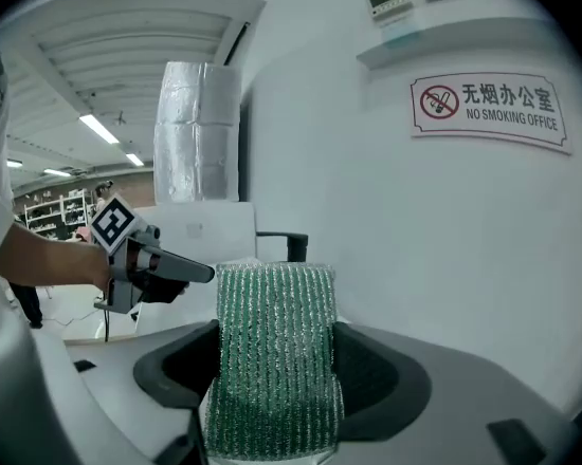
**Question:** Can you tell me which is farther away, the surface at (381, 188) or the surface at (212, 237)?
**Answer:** The surface at (212, 237)

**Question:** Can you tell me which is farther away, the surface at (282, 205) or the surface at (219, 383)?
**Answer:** The surface at (282, 205)

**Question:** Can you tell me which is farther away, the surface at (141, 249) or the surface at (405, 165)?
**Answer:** The surface at (405, 165)

